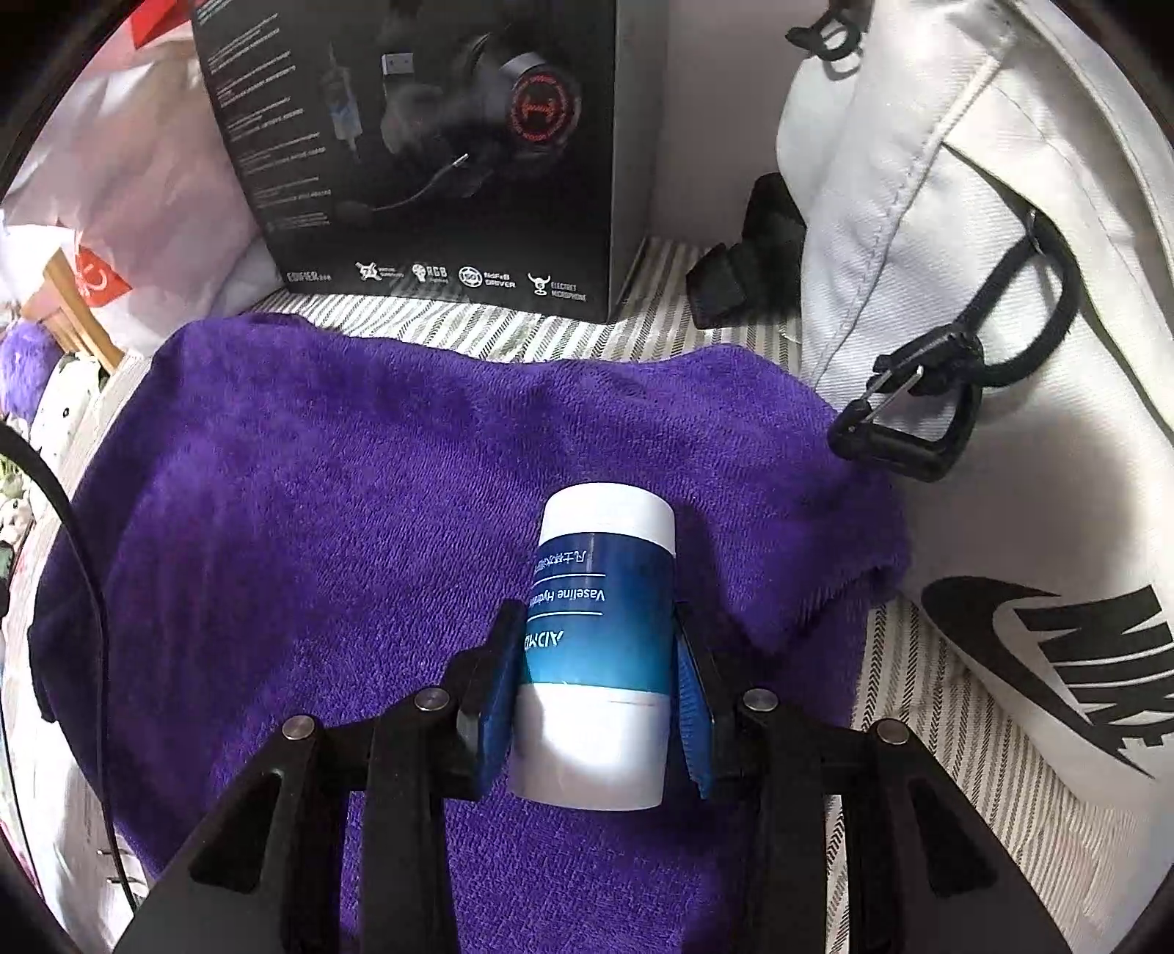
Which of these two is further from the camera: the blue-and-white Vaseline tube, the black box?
black box
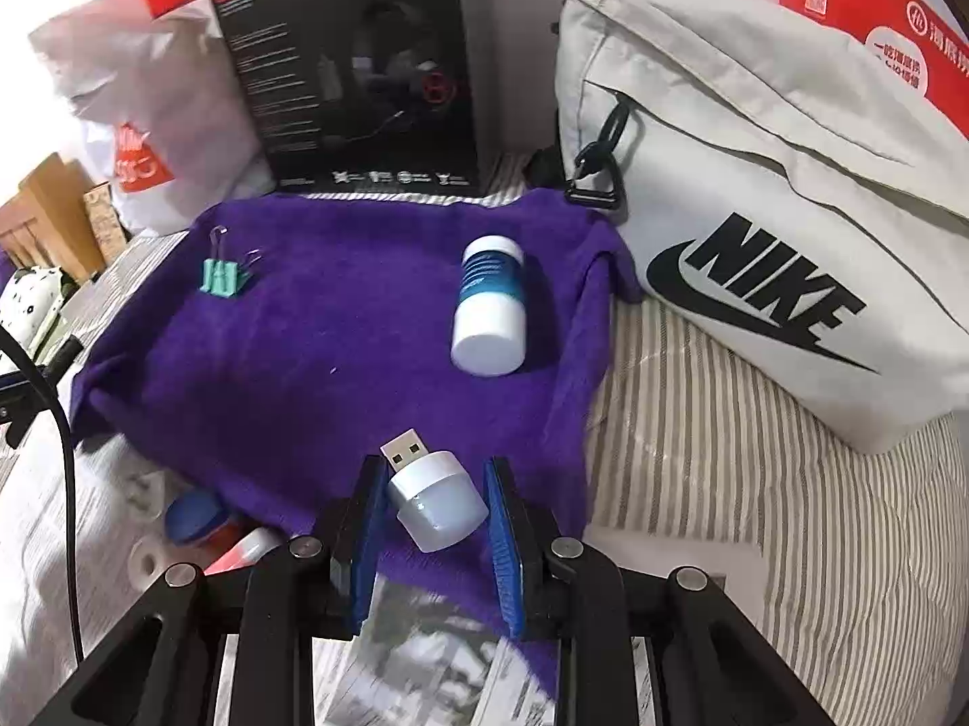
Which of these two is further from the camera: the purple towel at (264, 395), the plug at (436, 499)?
purple towel
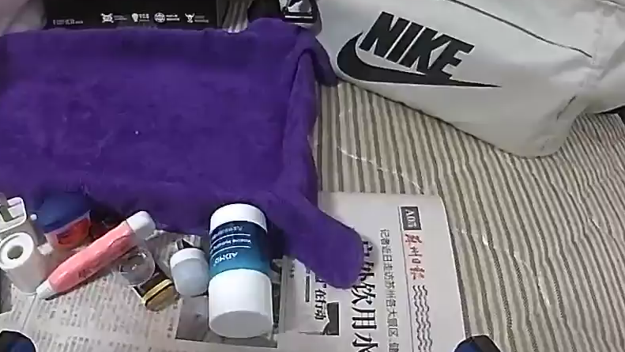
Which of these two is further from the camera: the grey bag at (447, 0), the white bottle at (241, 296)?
grey bag
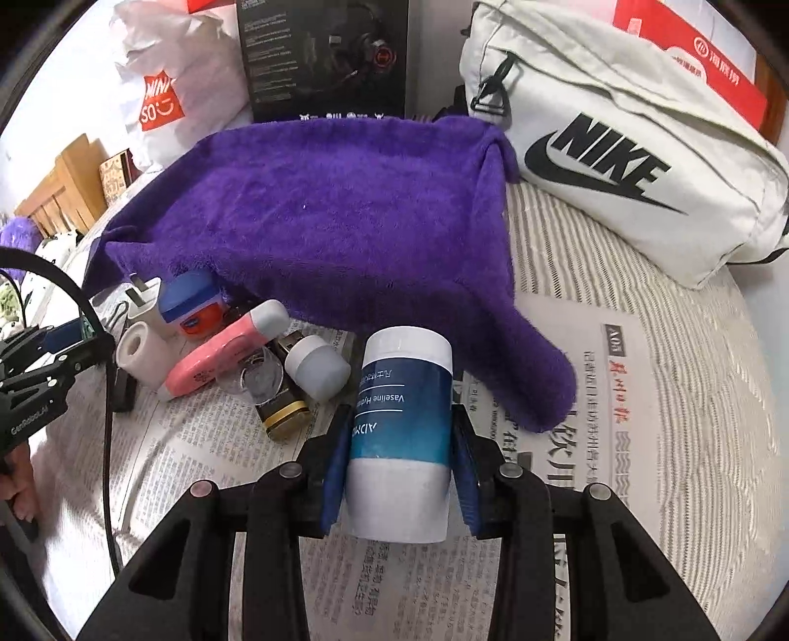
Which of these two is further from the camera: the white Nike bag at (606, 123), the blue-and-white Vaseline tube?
white Nike bag
